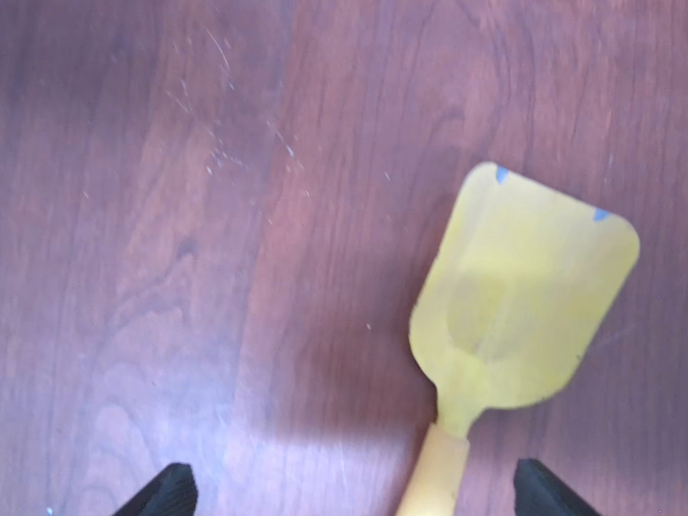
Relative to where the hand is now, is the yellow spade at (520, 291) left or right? I'd say right.
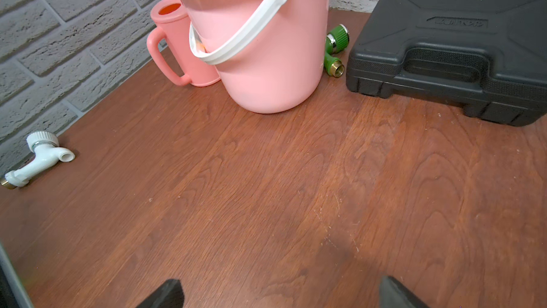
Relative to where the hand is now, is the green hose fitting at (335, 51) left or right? I'd say right.
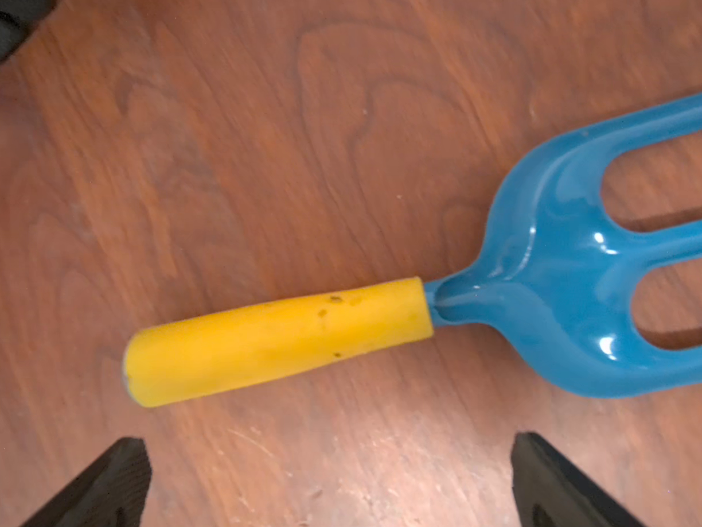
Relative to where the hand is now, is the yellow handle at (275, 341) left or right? I'd say left.
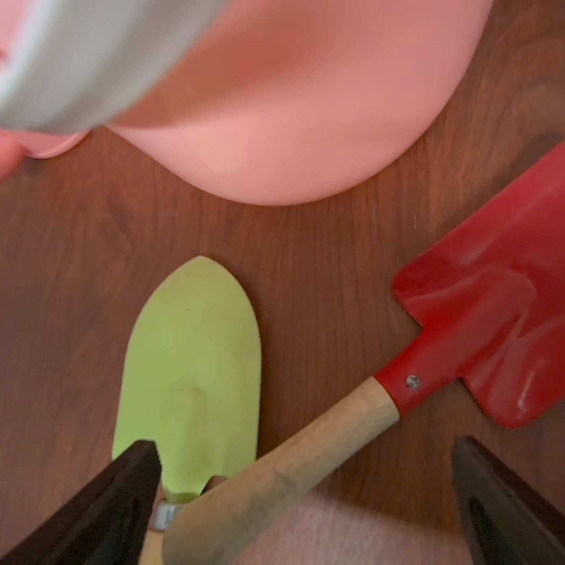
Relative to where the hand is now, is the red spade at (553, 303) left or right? I'd say right.
